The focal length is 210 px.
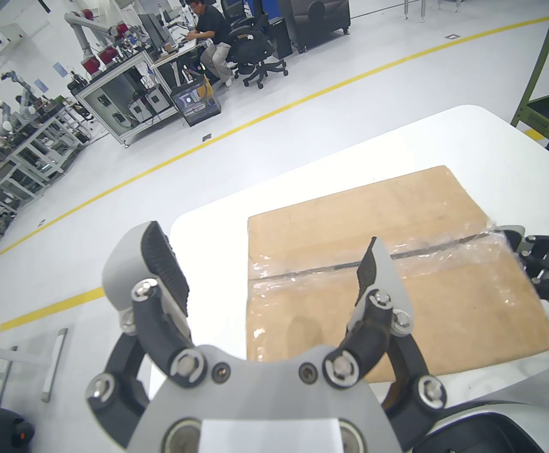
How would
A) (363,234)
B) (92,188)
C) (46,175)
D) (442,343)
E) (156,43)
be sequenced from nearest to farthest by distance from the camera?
(442,343) < (363,234) < (156,43) < (92,188) < (46,175)

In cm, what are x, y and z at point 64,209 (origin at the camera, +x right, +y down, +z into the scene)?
(-266.7, -24.4, 254.8)

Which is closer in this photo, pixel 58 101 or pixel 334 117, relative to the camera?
pixel 334 117

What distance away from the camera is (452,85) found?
60.30 inches

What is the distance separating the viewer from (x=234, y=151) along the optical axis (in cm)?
195.0

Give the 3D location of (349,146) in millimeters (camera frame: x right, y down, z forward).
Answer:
(615, -611, 1508)

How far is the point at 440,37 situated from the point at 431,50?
0.420 meters

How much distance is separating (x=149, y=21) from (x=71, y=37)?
382.3cm

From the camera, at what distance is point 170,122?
2897 millimetres

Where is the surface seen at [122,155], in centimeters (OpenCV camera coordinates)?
(-206.1, -103.1, 283.9)

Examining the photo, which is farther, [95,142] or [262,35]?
[95,142]

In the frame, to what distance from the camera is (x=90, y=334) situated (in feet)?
4.204

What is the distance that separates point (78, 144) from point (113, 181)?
2428mm

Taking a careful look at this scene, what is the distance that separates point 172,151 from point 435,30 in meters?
3.485

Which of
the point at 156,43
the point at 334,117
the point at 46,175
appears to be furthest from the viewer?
the point at 46,175

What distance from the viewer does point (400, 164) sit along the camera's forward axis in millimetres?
506

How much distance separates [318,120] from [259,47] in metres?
1.446

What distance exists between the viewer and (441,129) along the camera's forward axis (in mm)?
522

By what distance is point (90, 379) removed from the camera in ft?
3.611

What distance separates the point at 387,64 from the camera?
1998 millimetres

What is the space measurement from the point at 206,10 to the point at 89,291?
3.453 m

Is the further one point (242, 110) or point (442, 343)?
point (242, 110)

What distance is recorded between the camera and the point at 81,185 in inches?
110.20
